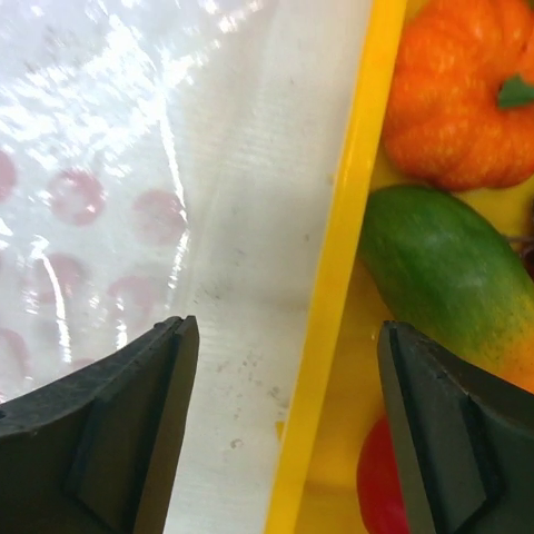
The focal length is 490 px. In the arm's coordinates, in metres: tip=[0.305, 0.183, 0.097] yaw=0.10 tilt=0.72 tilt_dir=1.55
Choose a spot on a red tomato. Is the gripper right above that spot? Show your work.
Red tomato: pixel (379, 484)
Going straight down, the gripper lands at: (269, 273)
Offset right in the picture ≈ 0.046 m
Offset up in the picture ≈ -0.087 m
Picture right, in the arm's axes = (cos(yaw), sin(yaw)) = (cos(0.10), sin(0.10)) = (0.995, 0.100)
Picture up, in the arm's axes = (-sin(yaw), cos(yaw)) = (-0.100, 0.995)
Move = offset right × picture right + offset up × picture up = 0.046 × (0.995, 0.100) + (-0.087) × (-0.100, 0.995) = (0.054, -0.082) m
Goal = tip + move = (0.305, 0.183) + (0.054, -0.082) = (0.359, 0.101) m
Distance to move = √(0.054² + (-0.082)²) = 0.098 m
Lined up (within 0.02 m)? 0.098 ≥ 0.02, so no
